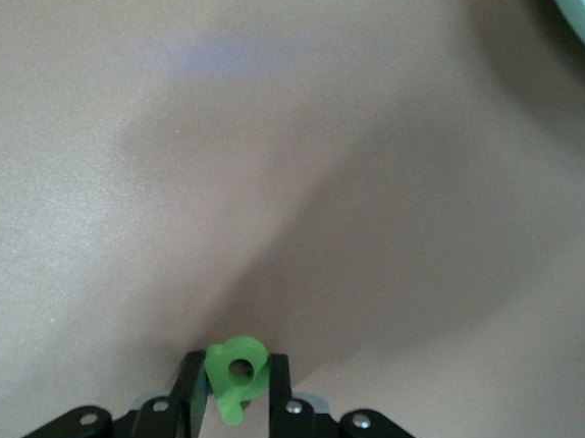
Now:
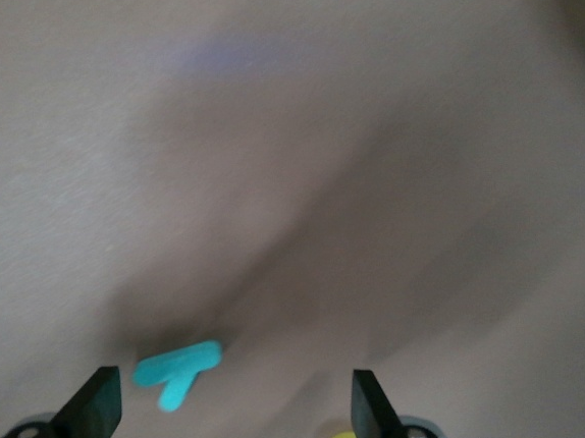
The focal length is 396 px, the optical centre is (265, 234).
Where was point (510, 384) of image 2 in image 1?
[482, 426]
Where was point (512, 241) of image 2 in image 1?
[469, 283]
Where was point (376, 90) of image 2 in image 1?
[314, 143]
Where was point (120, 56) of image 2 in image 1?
[52, 129]
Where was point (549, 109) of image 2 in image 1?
[493, 149]
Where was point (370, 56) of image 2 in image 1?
[305, 111]
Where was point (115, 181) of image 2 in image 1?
[56, 252]
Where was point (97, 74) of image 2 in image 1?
[30, 149]
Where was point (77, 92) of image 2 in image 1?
[11, 167]
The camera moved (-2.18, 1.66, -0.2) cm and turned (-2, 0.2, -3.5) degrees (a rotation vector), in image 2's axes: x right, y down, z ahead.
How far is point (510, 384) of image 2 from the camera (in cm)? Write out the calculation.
Match in image 1: (482, 426)
Lens distortion: small
Without the rotation = (482, 426) rotated by (2, -0.2, 3.5) degrees = (465, 421)
Parallax in x = 465 - 510 = -45 px
Pixels from centre = 465 - 265 = 200 px
Depth = (focal length * move right - pixels from centre * move ahead) / parallax = (396 * (-2.18) - 200 * (-0.2)) / (-45) = (-863.28 - (-40)) / (-45) = -823.28 / (-45) = 18.3 cm
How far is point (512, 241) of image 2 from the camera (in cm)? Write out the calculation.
Match in image 1: (469, 283)
Lens distortion: small
Without the rotation = (469, 283) rotated by (2, -0.2, 3.5) degrees = (463, 281)
Parallax in x = 463 - 512 = -49 px
Pixels from centre = 463 - 265 = 198 px
Depth = (focal length * move right - pixels from centre * move ahead) / parallax = (396 * (-2.18) - 198 * (-0.2)) / (-49) = (-863.28 - (-39.6)) / (-49) = -823.68 / (-49) = 16.8 cm
